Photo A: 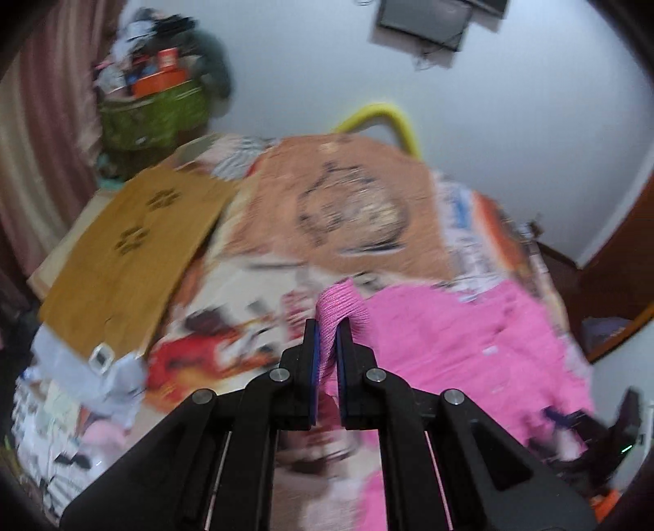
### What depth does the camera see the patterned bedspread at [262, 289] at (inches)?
I'd estimate 14.9 in.

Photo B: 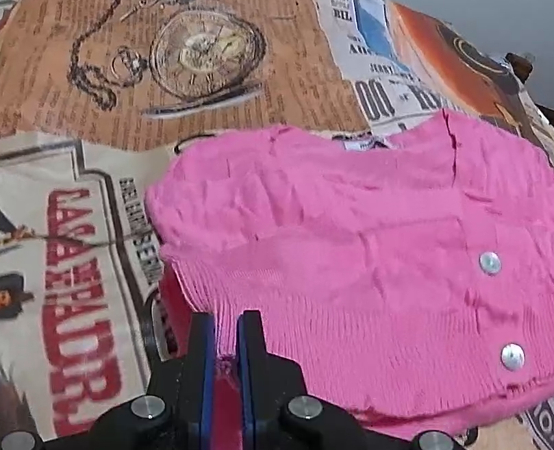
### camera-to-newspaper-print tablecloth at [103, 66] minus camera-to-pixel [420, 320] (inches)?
About 9.1 in.

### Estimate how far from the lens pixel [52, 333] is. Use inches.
About 7.6 in from the camera.

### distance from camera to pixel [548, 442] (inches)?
It's 7.6 in away.

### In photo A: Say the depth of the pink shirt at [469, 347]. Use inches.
Estimated at 11.3 in.

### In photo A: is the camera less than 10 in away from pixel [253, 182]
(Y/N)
N

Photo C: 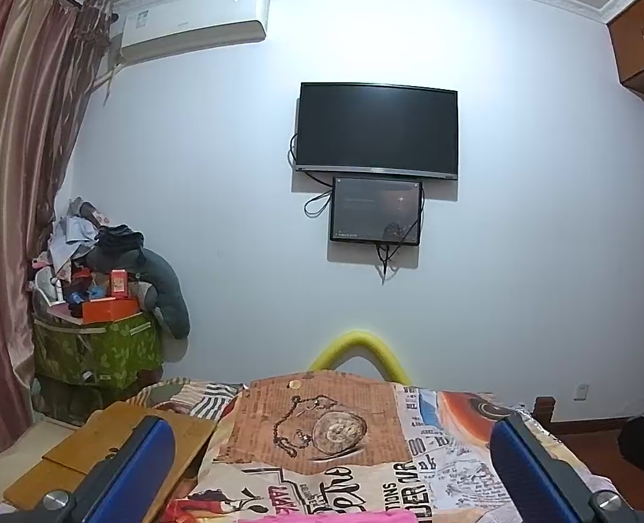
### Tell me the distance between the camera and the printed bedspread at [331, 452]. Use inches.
I'd say 30.3 in.

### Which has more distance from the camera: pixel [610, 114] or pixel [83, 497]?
Pixel [610, 114] is the more distant one.

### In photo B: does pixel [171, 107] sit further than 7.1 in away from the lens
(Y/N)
Y

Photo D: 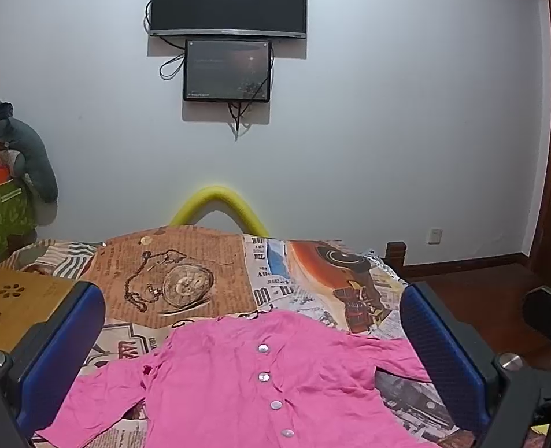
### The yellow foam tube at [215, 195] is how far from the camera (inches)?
The camera is 67.7 in from the yellow foam tube at [215, 195].

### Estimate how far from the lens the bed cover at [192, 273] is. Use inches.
Roughly 34.3 in.

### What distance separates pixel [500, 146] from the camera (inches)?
74.5 in from the camera.

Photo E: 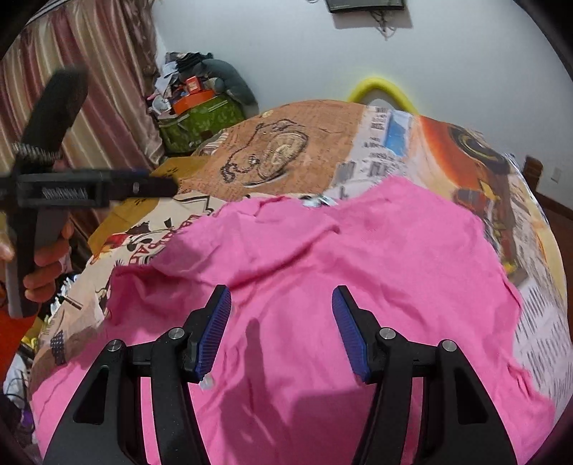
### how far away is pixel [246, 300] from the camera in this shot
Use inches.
Close to 6.3 in.

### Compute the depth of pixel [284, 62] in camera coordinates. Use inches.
About 41.5 in from the camera.

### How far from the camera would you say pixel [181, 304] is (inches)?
About 7.3 in from the camera.

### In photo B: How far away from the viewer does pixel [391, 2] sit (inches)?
About 23.0 in from the camera.

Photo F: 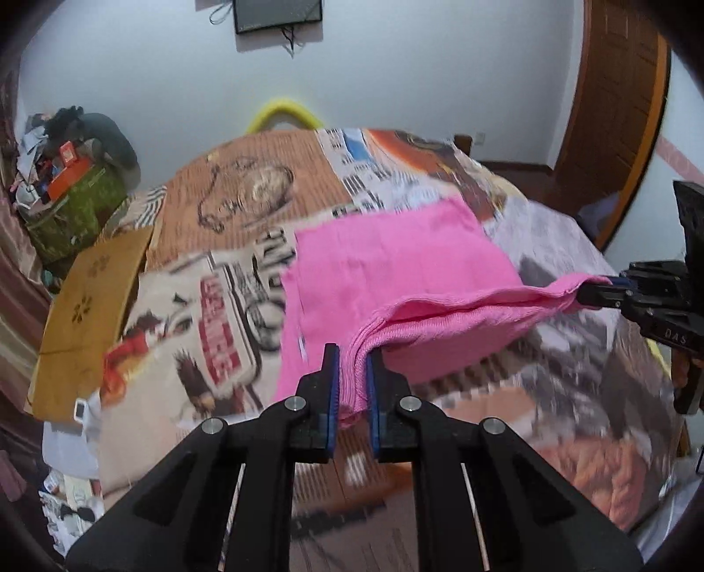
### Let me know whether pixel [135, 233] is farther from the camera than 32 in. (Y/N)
N

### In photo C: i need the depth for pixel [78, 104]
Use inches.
68.6 in or so.

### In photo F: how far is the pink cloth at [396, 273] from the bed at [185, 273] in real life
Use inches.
Around 14.0 in.

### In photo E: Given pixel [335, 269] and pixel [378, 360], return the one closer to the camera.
Pixel [378, 360] is nearer.

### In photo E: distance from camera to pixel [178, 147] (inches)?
It's about 58.4 in away.

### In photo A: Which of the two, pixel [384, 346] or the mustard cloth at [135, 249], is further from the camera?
That would be the mustard cloth at [135, 249].

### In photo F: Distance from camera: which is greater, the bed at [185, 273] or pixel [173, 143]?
Looks like pixel [173, 143].

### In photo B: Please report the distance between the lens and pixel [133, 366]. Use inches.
Maybe 7.7 in.

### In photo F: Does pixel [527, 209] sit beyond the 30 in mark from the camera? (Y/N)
N

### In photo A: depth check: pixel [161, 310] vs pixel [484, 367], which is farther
pixel [161, 310]

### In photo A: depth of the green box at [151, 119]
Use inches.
32.2 in from the camera.

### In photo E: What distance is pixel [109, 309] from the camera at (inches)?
That's 7.6 in.

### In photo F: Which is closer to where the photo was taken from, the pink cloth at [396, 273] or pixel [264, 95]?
The pink cloth at [396, 273] is nearer.

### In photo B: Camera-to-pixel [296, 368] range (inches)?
That's 3.7 in.

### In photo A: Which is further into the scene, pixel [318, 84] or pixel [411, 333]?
Pixel [318, 84] is more distant.

